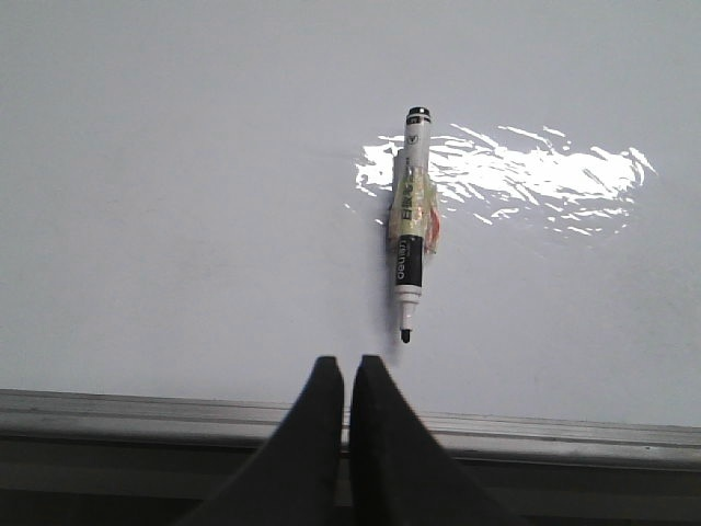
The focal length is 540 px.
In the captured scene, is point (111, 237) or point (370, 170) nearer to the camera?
point (111, 237)

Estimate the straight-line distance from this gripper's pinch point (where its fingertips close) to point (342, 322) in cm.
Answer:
18.3

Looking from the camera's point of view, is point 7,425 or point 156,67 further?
point 156,67

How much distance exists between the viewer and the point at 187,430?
0.269 metres

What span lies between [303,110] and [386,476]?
295 mm

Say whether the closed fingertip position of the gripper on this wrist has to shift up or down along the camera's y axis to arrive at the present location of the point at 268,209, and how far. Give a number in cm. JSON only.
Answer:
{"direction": "up", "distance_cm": 5.1}

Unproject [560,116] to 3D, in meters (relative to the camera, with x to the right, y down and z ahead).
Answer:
(0.137, -0.082, 0.356)

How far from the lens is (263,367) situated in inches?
11.30

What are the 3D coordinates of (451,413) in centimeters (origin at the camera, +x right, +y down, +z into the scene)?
(5.3, 9.2, 28.8)

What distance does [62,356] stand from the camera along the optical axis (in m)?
0.280

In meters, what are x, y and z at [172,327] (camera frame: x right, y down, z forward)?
(-0.096, 0.046, 0.290)

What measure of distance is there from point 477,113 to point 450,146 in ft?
0.102

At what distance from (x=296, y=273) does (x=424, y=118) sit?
11.6 cm

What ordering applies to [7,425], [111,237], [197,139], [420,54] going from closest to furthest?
[7,425]
[111,237]
[197,139]
[420,54]

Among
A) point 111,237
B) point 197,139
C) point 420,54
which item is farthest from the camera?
point 420,54

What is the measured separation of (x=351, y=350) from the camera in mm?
294

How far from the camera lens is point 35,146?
31.7 cm

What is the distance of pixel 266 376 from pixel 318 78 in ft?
0.623

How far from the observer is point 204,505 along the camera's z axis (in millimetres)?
63

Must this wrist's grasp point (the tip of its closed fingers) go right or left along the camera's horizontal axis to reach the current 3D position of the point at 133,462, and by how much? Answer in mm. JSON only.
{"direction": "left", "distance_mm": 106}

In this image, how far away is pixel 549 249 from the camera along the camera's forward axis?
32.4cm

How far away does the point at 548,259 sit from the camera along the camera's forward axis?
0.322 m

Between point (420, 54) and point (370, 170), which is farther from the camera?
point (420, 54)

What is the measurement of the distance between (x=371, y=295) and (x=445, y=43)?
184 mm

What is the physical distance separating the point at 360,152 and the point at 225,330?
134 mm

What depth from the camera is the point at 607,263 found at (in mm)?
324

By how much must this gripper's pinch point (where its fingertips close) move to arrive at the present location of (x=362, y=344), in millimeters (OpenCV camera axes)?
(6, 24, 179)
